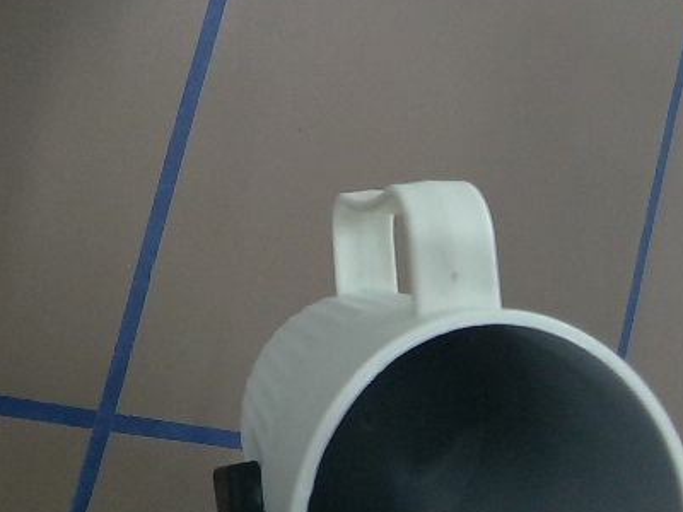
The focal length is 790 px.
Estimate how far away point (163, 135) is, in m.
0.44
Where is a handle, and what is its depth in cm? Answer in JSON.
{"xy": [446, 214], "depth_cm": 17.6}
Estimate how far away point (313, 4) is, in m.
0.48
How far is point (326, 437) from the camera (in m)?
0.15
